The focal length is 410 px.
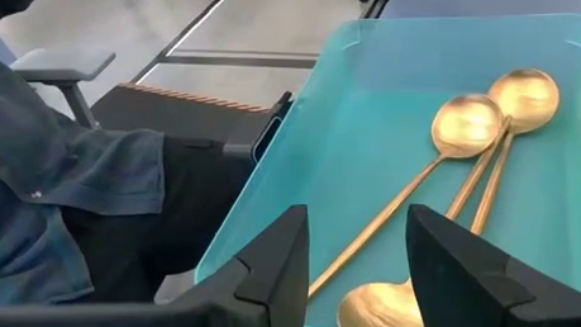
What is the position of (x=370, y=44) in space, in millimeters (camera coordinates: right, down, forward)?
(67, -100, 342)

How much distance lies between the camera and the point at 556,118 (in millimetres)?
293

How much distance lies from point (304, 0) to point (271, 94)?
856mm

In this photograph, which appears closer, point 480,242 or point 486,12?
point 480,242

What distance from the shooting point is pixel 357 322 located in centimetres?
19.9

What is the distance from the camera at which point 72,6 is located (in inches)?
121.09

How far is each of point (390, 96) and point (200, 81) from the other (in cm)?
171.5

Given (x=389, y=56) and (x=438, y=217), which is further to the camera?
(x=389, y=56)

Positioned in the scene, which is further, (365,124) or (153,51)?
(153,51)

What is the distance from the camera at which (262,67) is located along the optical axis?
1.901 metres

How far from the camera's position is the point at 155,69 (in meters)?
2.165

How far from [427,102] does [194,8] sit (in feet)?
8.123

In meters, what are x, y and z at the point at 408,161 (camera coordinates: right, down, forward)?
(0.089, -0.001, 0.304)

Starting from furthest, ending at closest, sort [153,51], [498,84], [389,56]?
[153,51]
[389,56]
[498,84]

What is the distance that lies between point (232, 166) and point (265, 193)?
0.051m

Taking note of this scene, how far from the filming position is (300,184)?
296 mm

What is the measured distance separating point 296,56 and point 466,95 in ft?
5.436

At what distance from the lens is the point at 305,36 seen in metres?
2.011

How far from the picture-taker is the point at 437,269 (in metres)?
0.084

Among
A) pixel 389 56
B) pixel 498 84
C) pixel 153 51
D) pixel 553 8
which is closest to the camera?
pixel 498 84

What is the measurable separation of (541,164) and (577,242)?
0.063m

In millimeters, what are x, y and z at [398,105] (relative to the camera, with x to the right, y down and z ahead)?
(93, -50, 351)

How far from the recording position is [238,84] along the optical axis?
6.104 ft
